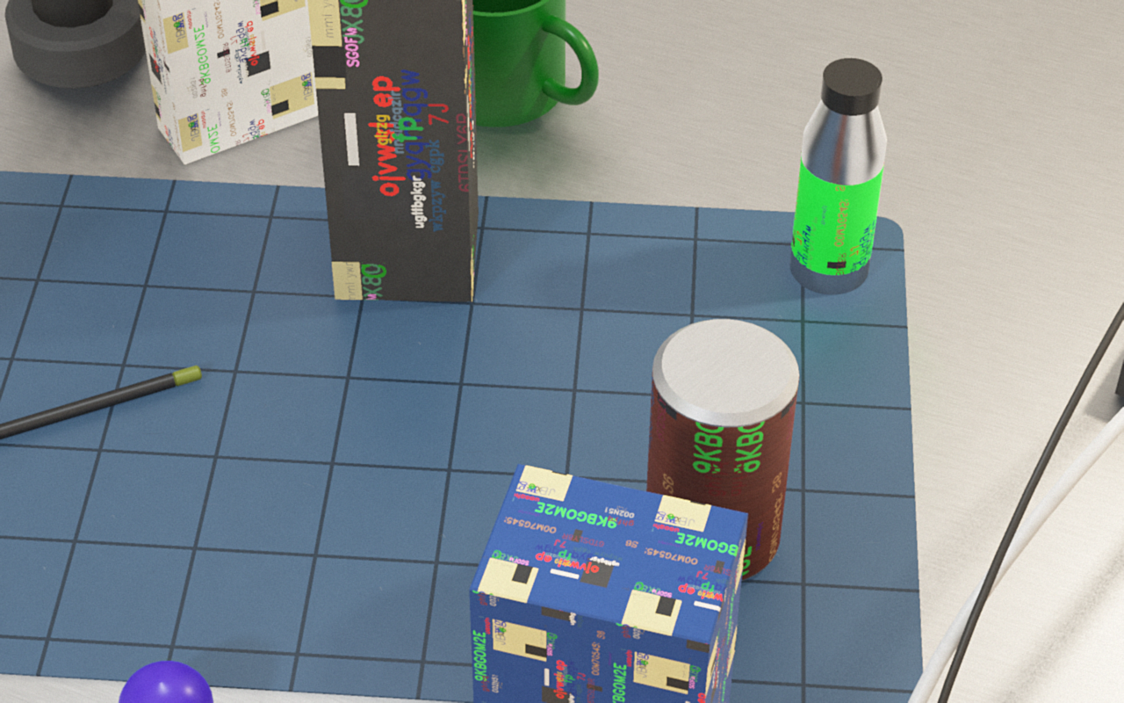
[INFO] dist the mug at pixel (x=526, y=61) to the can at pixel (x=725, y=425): 362 millimetres.
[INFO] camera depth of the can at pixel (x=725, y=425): 1023 millimetres.
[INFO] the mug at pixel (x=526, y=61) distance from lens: 1313 millimetres.
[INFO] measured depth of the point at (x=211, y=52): 1275 millimetres.
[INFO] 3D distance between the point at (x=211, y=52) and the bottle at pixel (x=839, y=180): 355 millimetres.
